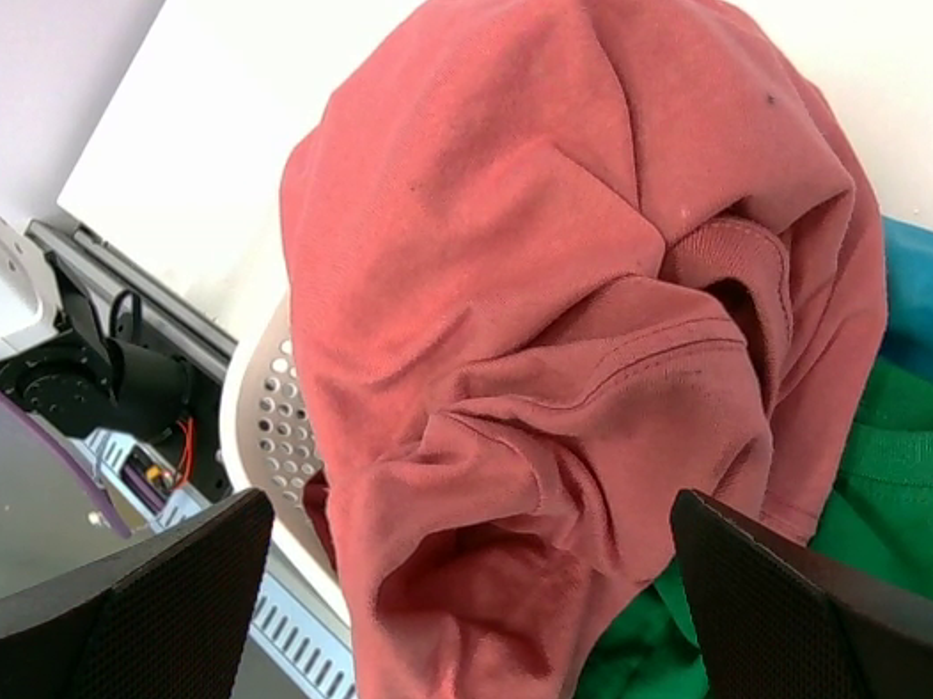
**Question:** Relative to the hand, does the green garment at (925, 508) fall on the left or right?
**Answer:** right

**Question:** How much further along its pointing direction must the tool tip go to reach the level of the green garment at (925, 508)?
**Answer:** 1.1 in

